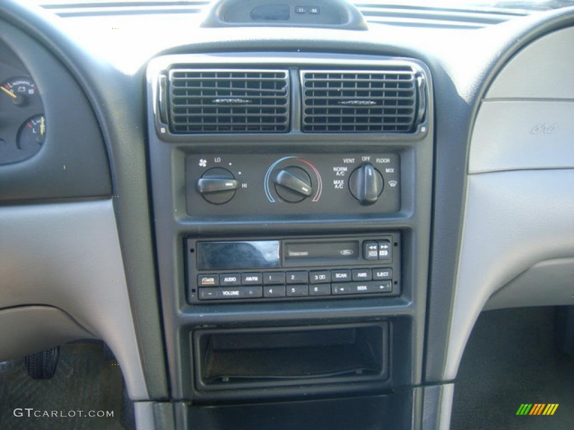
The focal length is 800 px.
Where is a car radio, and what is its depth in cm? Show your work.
Pixel: (292, 267)
Edges: (187, 271), (399, 264)
Apparent size = sqrt((399 - 187)^2 + (271 - 264)^2) = 212 px
Actual size: about 20.3 cm
Depth = focal length * actual size / apparent size = 800 * 20.3 / 212 = 76.6 cm
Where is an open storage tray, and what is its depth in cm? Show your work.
Pixel: (291, 356)
Edges: (196, 361), (387, 350)
Apparent size = sqrt((387 - 196)^2 + (361 - 350)^2) = 191 px
Actual size: about 20.2 cm
Depth = focal length * actual size / apparent size = 800 * 20.2 / 191 = 84.6 cm
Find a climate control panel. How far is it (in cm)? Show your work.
Pixel: (292, 184)
Edges: (187, 184), (399, 182)
Apparent size = sqrt((399 - 187)^2 + (184 - 182)^2) = 212 px
Actual size: about 20.2 cm
Depth = focal length * actual size / apparent size = 800 * 20.2 / 212 = 76.2 cm
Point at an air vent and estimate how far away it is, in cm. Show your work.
Pixel: (228, 101)
Edges: (169, 101), (287, 101)
Apparent size = 287 - 169 = 118 px
Actual size: about 10.8 cm
Depth = focal length * actual size / apparent size = 800 * 10.8 / 118 = 73.2 cm
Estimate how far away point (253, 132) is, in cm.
74.6
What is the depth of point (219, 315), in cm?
76.5
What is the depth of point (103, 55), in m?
0.758
